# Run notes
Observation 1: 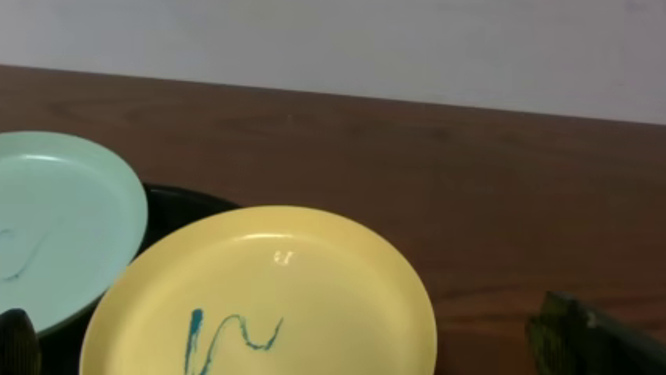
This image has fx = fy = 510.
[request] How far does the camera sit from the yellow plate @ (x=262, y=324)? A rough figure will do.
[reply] 287 millimetres.
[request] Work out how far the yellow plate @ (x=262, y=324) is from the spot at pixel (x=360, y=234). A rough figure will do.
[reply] 82 millimetres.
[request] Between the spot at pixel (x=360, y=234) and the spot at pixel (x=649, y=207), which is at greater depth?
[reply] The spot at pixel (x=649, y=207).
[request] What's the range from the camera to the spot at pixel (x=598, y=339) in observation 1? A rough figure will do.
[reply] 80 millimetres.
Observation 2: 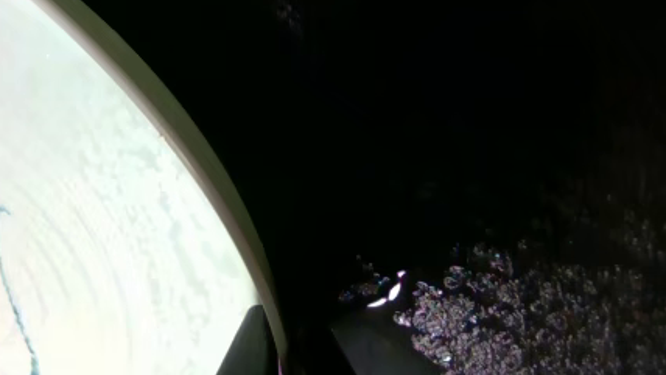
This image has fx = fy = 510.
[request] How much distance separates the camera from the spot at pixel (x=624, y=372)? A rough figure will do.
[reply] 99 millimetres.
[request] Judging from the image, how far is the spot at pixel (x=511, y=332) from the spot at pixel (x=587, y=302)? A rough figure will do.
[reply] 14 millimetres.
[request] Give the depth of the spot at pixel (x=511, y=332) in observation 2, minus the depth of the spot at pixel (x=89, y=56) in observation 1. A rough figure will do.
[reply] -483 millimetres.
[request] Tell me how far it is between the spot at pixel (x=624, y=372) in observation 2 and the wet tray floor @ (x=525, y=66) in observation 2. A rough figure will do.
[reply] 61 millimetres.
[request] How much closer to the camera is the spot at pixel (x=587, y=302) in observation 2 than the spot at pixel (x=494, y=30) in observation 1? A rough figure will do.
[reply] 477 millimetres.
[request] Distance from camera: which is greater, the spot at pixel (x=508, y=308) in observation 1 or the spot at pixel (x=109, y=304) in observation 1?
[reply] The spot at pixel (x=508, y=308) in observation 1.
